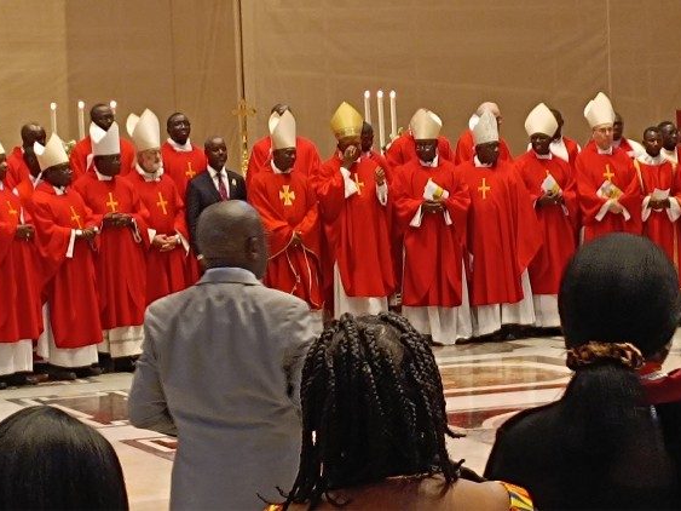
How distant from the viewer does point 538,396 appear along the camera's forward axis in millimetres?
10470

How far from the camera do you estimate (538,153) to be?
1471 cm

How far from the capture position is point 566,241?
14.7 meters

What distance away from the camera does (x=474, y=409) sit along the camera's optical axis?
32.9 feet

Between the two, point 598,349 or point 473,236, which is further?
point 473,236

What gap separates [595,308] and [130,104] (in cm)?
1650

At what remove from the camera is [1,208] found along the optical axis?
40.6 ft

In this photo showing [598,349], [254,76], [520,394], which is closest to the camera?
[598,349]

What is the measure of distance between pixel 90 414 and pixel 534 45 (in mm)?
10178

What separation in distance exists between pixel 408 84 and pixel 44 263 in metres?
7.01

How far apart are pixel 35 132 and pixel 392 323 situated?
10.5 meters

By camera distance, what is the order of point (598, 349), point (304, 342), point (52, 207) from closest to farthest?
point (598, 349), point (304, 342), point (52, 207)

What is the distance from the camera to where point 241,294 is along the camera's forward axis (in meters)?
4.60

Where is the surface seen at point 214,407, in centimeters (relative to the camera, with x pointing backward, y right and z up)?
(-460, -37, -45)

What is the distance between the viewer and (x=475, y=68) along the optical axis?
747 inches

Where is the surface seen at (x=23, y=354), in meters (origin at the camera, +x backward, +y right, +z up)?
(-12.58, -2.54, -0.79)

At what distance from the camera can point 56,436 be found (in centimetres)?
224

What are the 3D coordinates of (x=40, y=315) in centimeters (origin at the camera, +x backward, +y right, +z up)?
(-1276, -244, -49)

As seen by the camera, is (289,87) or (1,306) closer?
(1,306)

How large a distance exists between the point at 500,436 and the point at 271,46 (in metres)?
15.2

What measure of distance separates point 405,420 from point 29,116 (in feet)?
53.3

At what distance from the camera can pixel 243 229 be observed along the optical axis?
4711mm

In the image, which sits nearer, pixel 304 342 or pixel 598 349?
pixel 598 349
